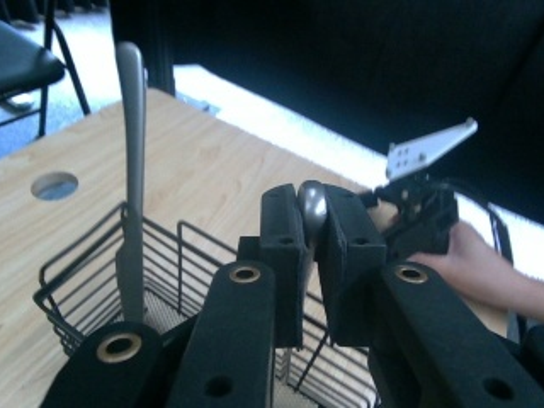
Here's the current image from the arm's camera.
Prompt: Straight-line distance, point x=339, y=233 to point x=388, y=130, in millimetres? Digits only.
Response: 1341

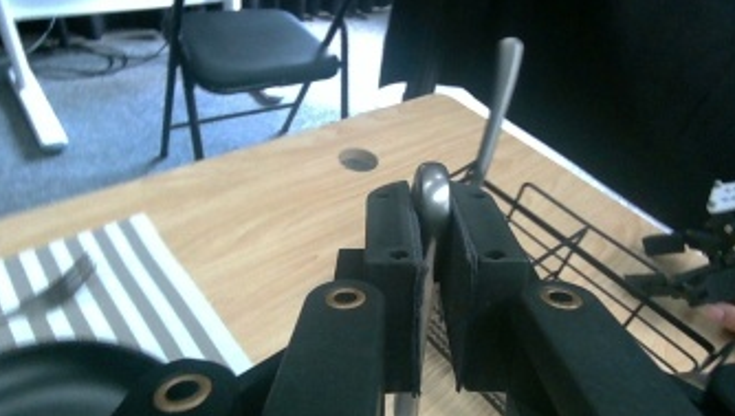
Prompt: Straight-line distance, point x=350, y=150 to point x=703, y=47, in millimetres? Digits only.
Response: 1070

